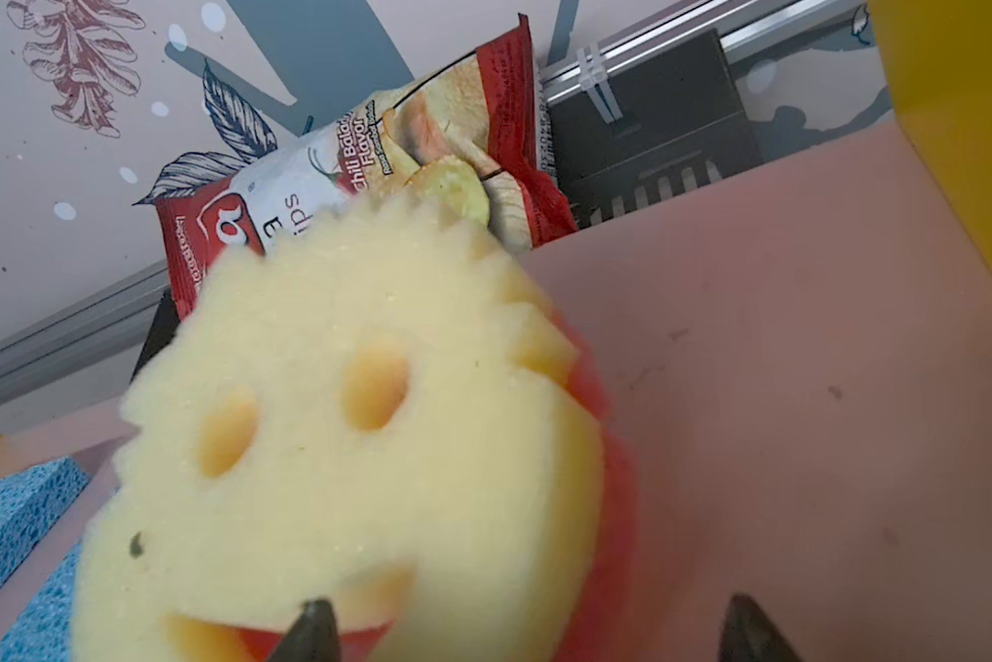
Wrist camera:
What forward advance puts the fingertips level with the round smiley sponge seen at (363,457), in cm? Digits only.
1.9

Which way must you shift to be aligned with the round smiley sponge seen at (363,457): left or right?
left

